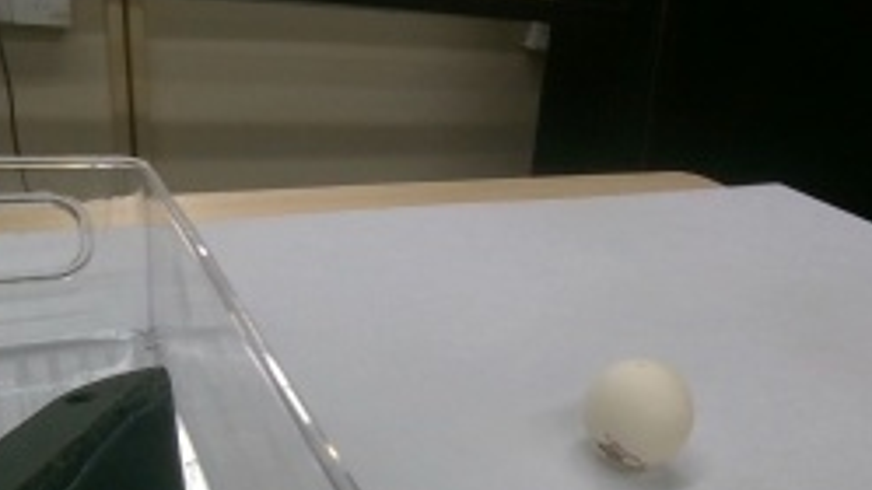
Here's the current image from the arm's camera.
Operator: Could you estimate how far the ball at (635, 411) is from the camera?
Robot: About 258mm.
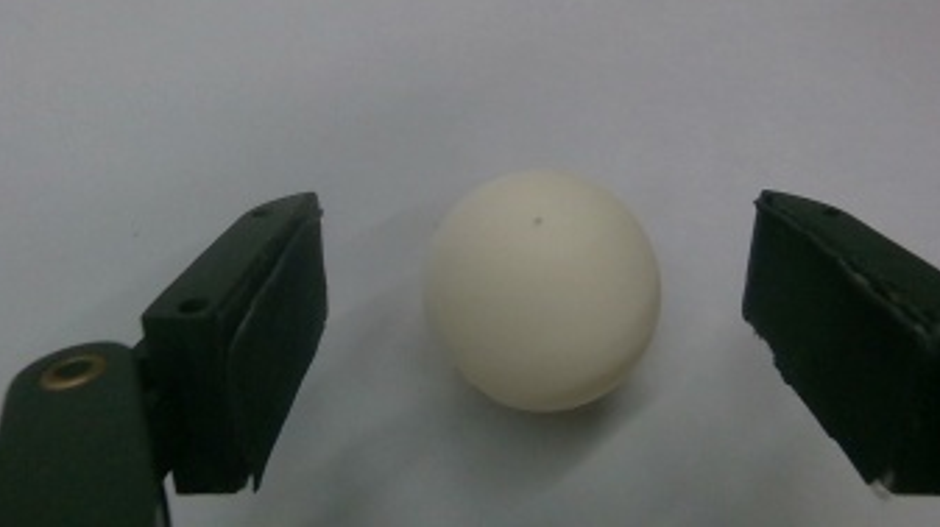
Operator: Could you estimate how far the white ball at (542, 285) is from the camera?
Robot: About 84mm.
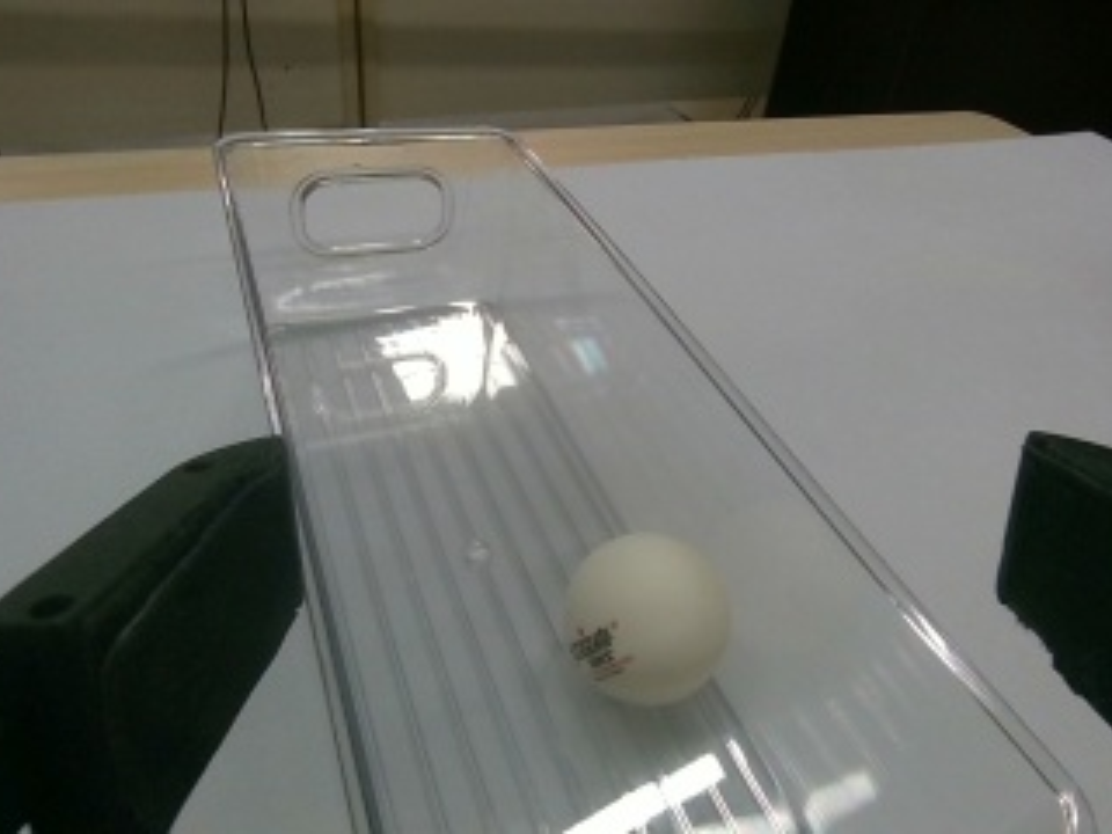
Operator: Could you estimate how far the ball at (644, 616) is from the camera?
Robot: About 166mm.
